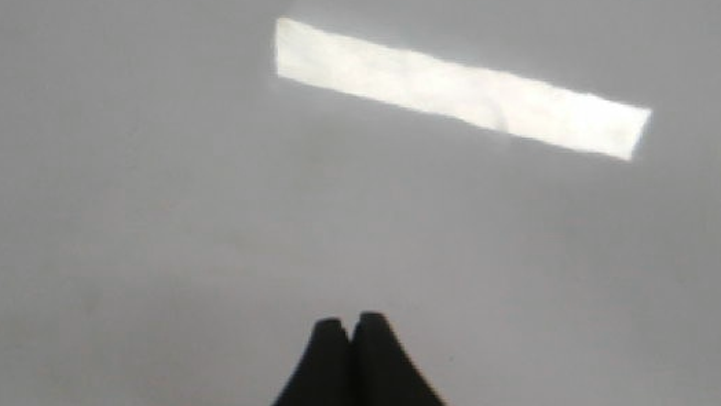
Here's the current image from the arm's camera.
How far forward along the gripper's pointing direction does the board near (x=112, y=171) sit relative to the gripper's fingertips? 9.7 cm.
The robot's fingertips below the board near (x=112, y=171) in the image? Yes.
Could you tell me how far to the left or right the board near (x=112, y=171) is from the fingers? 7.2 cm left, more or less.
